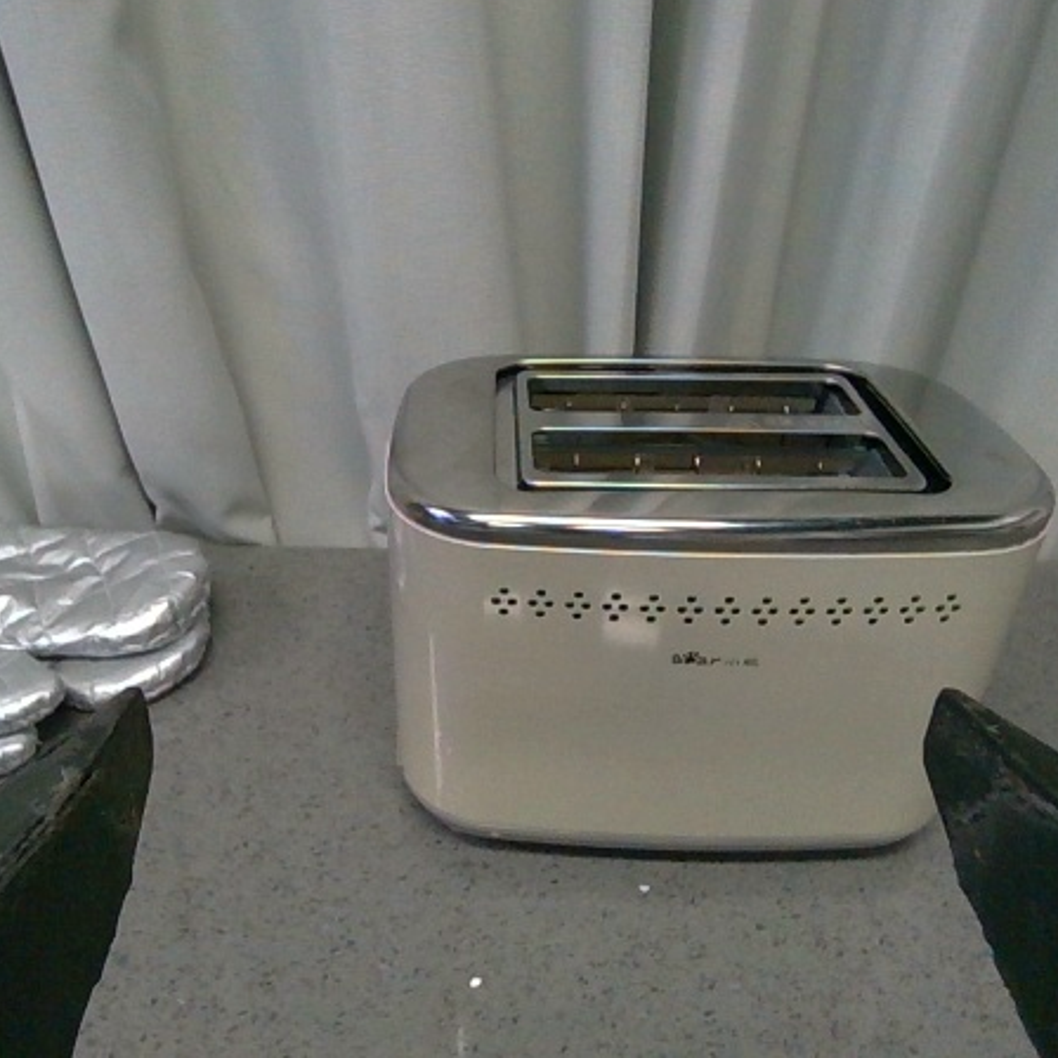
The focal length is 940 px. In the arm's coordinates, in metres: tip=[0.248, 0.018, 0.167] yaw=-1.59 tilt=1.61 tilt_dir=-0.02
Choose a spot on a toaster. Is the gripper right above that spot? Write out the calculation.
Toaster: at (714, 636)
Going straight down, the gripper lands: below the image
Error right in the image ≈ 0.087 m
Error up in the image ≈ 0.203 m
Image right, in the arm's axes = (cos(yaw), sin(yaw)) = (cos(-1.59), sin(-1.59)) = (-0.019, -1.000)
Image up, in the arm's axes = (-sin(yaw), cos(yaw)) = (1.000, -0.019)
Move = error right × image right + error up × image up = 0.087 × (-0.019, -1.000) + 0.203 × (1.000, -0.019) = (0.201, -0.091) m
New position = tip + move = (0.248, 0.018) + (0.201, -0.091) = (0.449, -0.073) m
Distance to move = √(0.201² + (-0.091)²) = 0.221 m
Lined up (within 0.02 m)? 0.221 ≥ 0.02, so no
